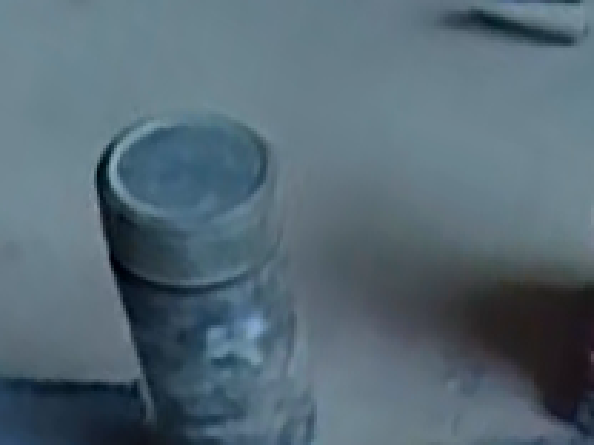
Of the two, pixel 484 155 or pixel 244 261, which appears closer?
pixel 244 261

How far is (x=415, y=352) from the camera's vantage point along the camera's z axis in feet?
2.73

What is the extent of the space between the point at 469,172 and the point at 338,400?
0.712 ft

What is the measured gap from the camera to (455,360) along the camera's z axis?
2.695 ft

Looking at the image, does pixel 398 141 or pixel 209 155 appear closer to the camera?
pixel 209 155

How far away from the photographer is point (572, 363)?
2.497 ft

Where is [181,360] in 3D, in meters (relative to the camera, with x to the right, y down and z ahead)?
(-0.046, 0.055, 0.650)

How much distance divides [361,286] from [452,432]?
0.13 metres

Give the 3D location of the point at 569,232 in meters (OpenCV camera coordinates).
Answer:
(0.160, 0.006, 0.938)

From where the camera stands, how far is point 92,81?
3.221 ft

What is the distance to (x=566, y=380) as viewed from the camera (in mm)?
766

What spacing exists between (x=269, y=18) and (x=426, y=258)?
0.24m

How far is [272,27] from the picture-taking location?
3.490 feet

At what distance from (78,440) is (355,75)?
13.18 inches

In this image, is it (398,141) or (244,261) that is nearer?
(244,261)

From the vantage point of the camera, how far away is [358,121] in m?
1.03

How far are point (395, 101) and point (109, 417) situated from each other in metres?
0.30

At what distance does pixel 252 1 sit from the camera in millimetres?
1076

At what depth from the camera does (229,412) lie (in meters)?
0.68

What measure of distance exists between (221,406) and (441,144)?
0.34m

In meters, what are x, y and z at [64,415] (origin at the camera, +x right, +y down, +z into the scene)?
(-0.115, 0.096, 0.815)
